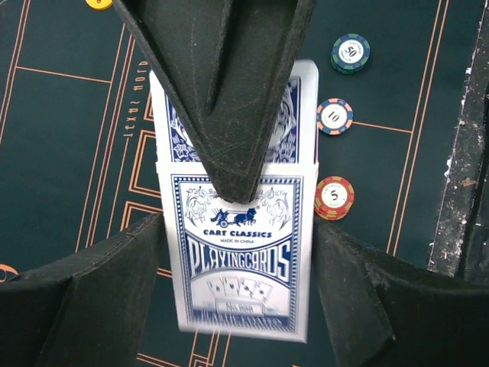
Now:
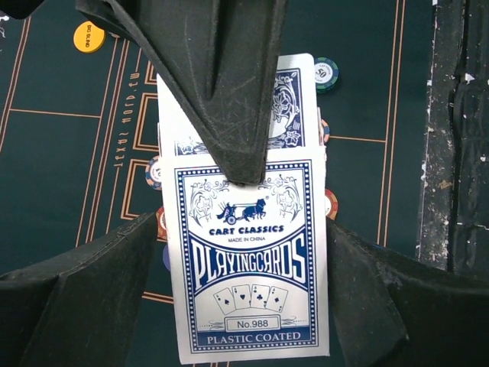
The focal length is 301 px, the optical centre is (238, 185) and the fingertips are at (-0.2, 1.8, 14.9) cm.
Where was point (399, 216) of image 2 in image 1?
[417, 211]
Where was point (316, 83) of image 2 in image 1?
[344, 63]
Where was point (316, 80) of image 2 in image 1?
[344, 60]
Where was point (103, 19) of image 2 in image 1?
out of view
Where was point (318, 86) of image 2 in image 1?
[346, 67]
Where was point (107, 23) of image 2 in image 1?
out of view
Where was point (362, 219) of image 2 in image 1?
[377, 210]
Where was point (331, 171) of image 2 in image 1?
[351, 159]
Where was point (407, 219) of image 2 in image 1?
[424, 215]
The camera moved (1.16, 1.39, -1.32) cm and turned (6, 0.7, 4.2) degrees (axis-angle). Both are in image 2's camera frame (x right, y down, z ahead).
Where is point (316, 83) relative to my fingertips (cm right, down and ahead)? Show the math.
Match in image 1: (344, 63)
Lens distortion: small, but the parallax is too slight for a reliable depth
Estimated depth ≈ 35.5 cm
Right of the camera = (x − centre x) × depth ÷ focal length = (316 − 238) × 35.5 ÷ 301 = 9.2 cm
Down from the camera = (y − centre y) × depth ÷ focal length = (83 − 185) × 35.5 ÷ 301 = -12.0 cm
From the fingertips = (right, down, depth) − fingertips = (9.2, -12.0, 35.5) − (-0.2, 1.8, 14.9) = (9.4, -13.8, 20.6) cm
If I closed now, would that point be between the fingertips? no
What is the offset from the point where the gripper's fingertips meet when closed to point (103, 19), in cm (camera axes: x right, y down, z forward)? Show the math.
Match in image 1: out of view, so can't triangulate
Estimated depth ≈ 13.8 cm
Right of the camera ≈ -6.3 cm
Down from the camera ≈ -7.8 cm
From the fingertips = (right, down, depth) − fingertips = (-6.3, -7.8, 13.8) − (-0.2, 1.8, 14.9) = (-6.1, -9.6, -1.1) cm
If I closed now, would that point be between the fingertips? no
